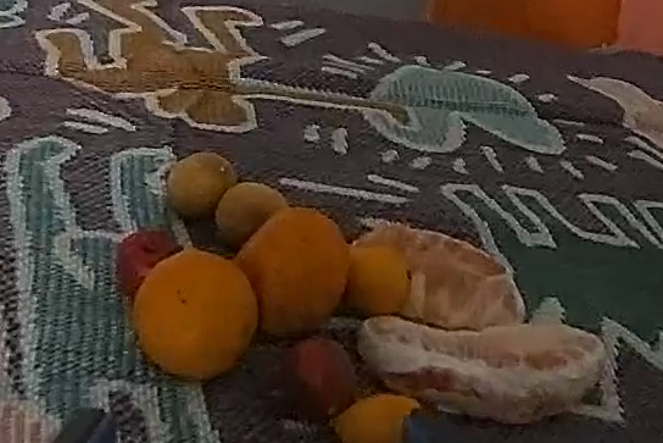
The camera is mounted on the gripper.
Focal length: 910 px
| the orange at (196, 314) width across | 1.5 inches |
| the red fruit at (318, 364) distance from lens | 10.6 inches |
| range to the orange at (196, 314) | 10.7 inches |
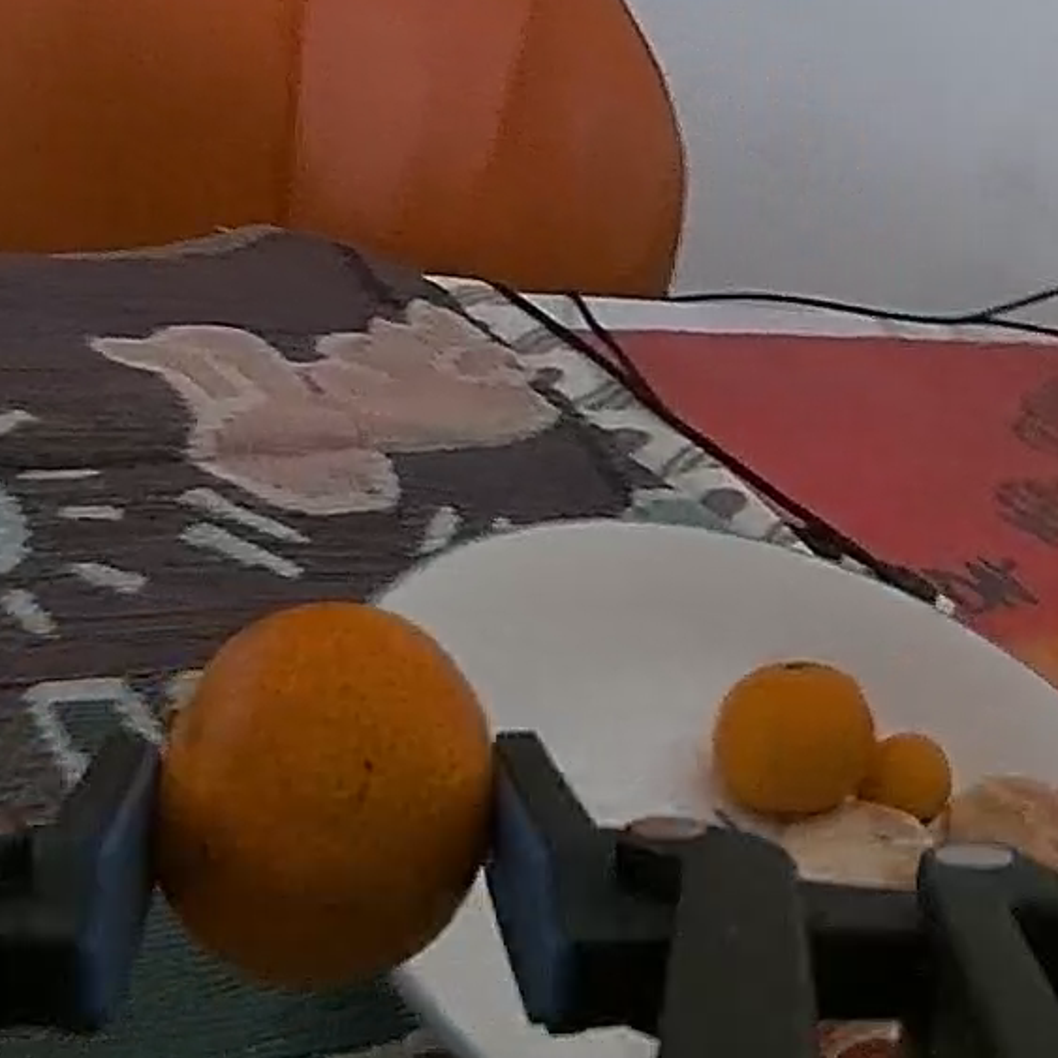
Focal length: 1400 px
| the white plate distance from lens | 12.8 inches |
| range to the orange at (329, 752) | 4.8 inches |
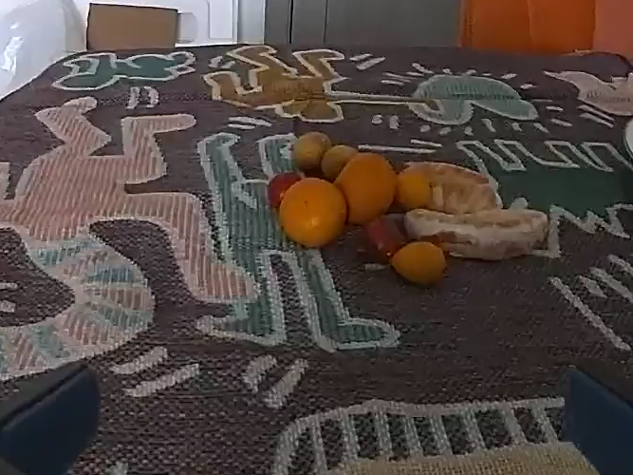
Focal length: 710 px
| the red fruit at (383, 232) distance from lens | 15.4 inches |
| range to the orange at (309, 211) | 15.7 inches |
